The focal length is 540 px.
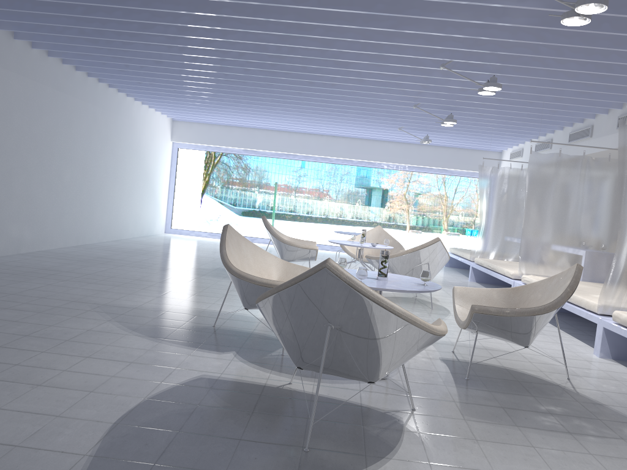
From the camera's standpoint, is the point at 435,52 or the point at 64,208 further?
the point at 64,208

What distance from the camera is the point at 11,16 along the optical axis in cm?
535

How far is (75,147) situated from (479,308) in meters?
6.48

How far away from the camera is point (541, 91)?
611 cm

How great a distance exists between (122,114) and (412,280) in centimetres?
718

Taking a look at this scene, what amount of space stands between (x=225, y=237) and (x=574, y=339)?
329 centimetres

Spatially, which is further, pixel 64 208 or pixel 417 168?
pixel 417 168

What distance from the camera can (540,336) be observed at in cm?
486

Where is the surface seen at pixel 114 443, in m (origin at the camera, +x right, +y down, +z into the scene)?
(-0.74, 0.78, 2.02)

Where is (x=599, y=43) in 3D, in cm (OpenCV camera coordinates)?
(230, -154, 437)

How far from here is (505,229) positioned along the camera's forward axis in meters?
8.62

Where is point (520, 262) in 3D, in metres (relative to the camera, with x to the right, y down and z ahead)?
(2.45, 0.33, 6.45)

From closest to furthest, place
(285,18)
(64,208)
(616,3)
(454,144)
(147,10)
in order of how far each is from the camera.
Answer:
(616,3) < (285,18) < (147,10) < (64,208) < (454,144)

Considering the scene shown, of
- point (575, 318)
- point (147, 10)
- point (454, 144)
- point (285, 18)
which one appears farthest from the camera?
point (454, 144)

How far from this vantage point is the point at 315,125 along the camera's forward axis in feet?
34.2

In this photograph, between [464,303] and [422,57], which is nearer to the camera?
[464,303]

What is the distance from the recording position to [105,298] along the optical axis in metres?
4.53

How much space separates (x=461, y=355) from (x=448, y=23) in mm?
2647

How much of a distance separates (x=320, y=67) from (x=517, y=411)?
424cm

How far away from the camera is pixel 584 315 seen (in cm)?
459

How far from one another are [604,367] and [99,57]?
20.9ft

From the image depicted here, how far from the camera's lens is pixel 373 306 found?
2.13 m

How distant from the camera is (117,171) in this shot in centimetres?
917
